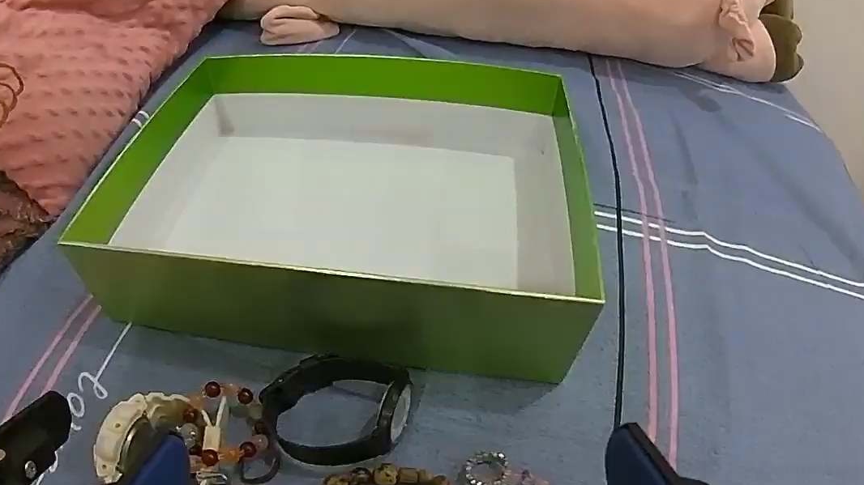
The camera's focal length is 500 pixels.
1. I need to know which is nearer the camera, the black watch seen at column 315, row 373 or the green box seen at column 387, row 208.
The black watch
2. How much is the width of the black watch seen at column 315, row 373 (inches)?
About 2.9 in
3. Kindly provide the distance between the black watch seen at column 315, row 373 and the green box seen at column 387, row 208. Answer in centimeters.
About 13.5 cm
